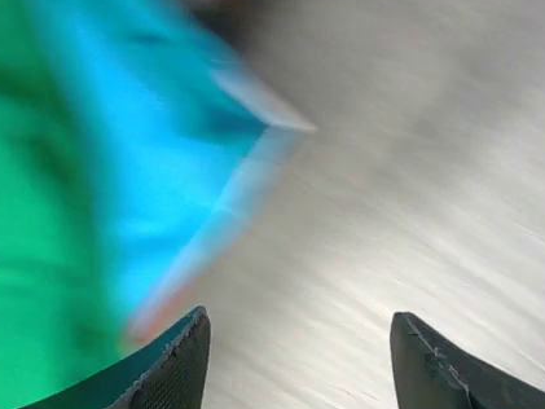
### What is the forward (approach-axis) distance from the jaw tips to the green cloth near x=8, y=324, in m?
0.039

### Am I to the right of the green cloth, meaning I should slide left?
Yes.

